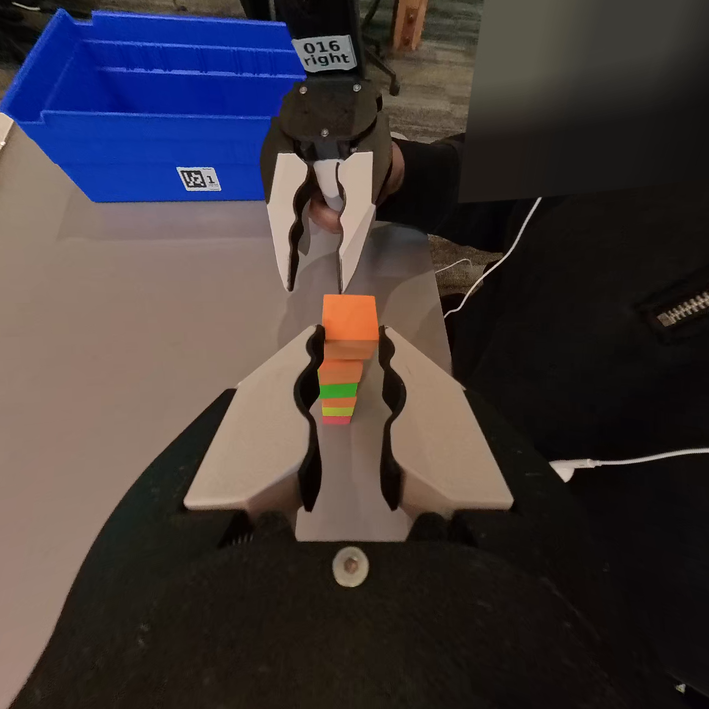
How much further away from here is the point at column 366, row 221 than the point at column 342, row 374? [centimeters] No need to be exact. Just the number.
3

Estimate, in the real 3D scene, the distance from the point at column 366, row 221 to the point at column 623, row 407. [centimeters] No need to be exact. Just the number.
19

What's the z-distance of the point at column 130, row 328 from the camera? [centimeters] No need to be exact. Just the number.
31

From where the camera sits, does the point at column 423, row 359 lie nearer than the point at column 408, row 48?
yes

Determine the distance from the point at column 130, row 328 to the point at column 342, row 374. [centimeters] No need to be exact. Just the number.
25

